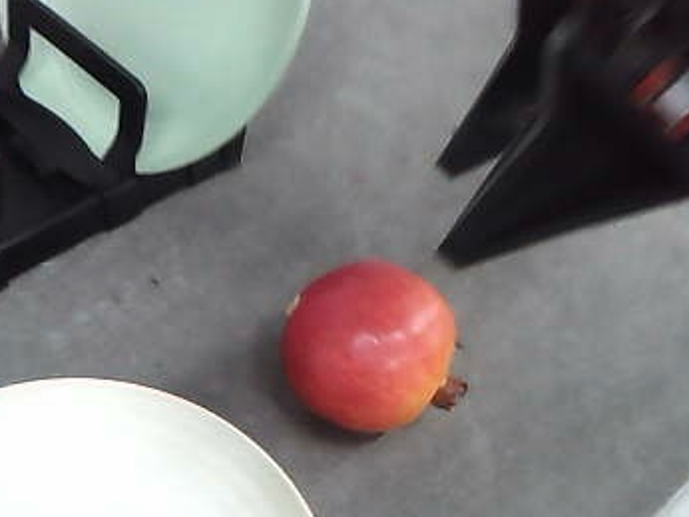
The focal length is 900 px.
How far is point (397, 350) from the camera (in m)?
0.405
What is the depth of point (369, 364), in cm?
40.5
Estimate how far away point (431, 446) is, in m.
0.452
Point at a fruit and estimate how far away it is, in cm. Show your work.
Pixel: (371, 333)
Edges: (286, 367), (454, 325)
Span in pixels = sqrt((454 - 286)^2 + (367 - 325)^2) = 173 px
Physical span ≈ 8.1 cm
Distance = focal length * physical span / span in pixels = 900 * 8.1 / 173 = 42.1 cm
